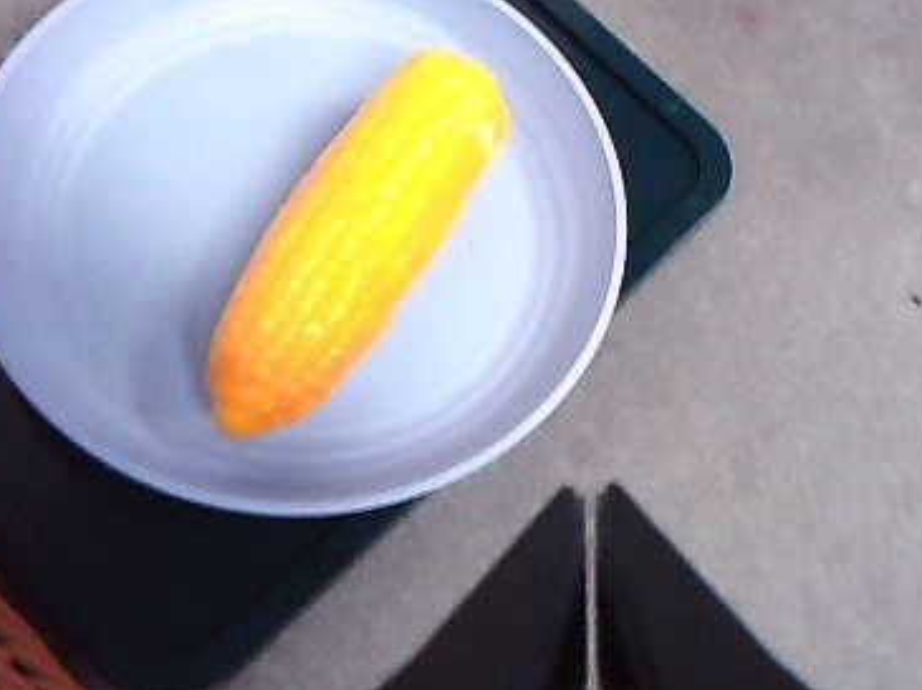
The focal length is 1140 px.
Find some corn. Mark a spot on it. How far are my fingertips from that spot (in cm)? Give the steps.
Where the fingertips would meet: at (601, 517), depth ≈ 12.3 cm
Corn: at (357, 236), depth ≈ 34.2 cm
Ahead = object depth - fingertip depth = 34.2 - 12.3 = 21.9 cm
Right of the fingertips ≈ -7.1 cm
Down from the fingertips ≈ -3.1 cm
Straight-line distance = √(ahead² + right² + down²) = √(21.9² + (-7.1)² + (-3.1)²) = 23.2 cm
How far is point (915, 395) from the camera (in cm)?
41.8
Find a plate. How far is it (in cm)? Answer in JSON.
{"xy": [97, 140], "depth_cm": 37.0}
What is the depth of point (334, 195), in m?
0.347
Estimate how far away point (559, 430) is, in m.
0.379
